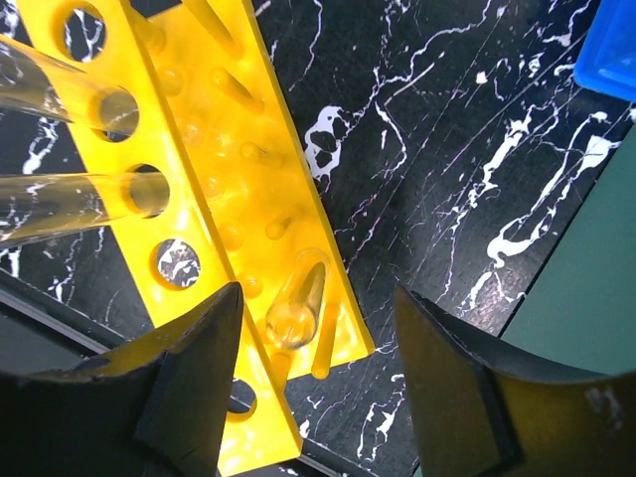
The distance from the camera to the surface at x=490, y=169 exceeds that to the surface at x=444, y=350 by 14.1 centimetres.
Looking at the surface at x=72, y=195 and the surface at x=238, y=46, the camera sits closer to the surface at x=72, y=195.
The surface at x=434, y=233 is at a depth of 24.0 centimetres.
Measured in 3D, the distance from the surface at x=434, y=233 to the surface at x=490, y=169 is 5.0 centimetres.
The distance from the camera to the surface at x=577, y=34 comes out to 21.6 centimetres.
The distance from the surface at x=444, y=350 to the surface at x=72, y=195 is 10.8 centimetres.
The depth at the surface at x=279, y=209 is 23.0 centimetres.
